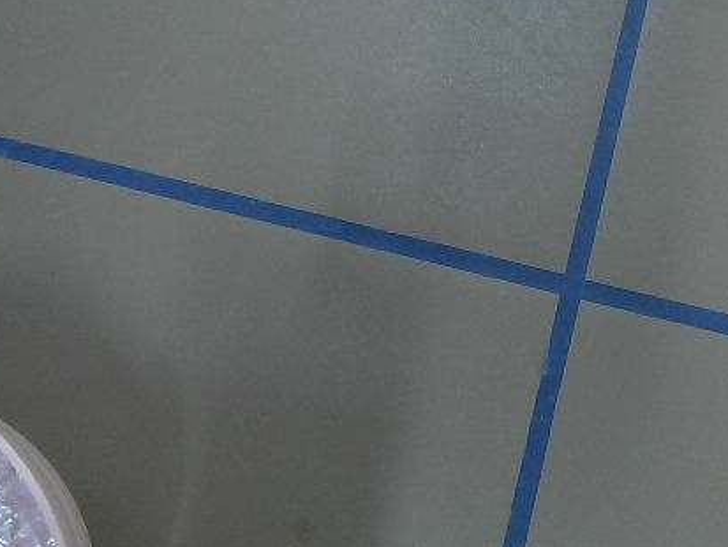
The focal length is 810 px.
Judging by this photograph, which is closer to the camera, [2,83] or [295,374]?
[295,374]

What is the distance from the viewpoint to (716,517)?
37.0cm

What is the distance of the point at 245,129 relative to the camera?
41.2 cm

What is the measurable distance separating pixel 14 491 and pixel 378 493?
15.6 centimetres

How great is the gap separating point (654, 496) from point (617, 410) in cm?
4.2

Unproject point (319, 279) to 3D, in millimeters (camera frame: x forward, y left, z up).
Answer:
(398, 21, -3)

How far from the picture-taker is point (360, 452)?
0.384m

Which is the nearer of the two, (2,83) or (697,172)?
(697,172)

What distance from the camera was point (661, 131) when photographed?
400 mm

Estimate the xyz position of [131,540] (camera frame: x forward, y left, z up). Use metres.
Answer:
(0.383, 0.108, -0.124)

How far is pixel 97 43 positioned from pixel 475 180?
20.6 centimetres

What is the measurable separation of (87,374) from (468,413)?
183 millimetres

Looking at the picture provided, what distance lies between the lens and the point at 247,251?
402 millimetres

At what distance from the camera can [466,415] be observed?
0.384 metres

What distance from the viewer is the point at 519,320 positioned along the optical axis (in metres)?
0.389

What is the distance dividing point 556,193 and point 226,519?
0.727 feet

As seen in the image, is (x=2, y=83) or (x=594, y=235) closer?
(x=594, y=235)

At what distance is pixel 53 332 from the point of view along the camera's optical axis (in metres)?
0.401

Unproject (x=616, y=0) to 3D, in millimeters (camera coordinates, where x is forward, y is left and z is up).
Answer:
(412, -129, 140)

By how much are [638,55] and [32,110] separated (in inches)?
12.15

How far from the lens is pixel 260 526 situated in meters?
0.381
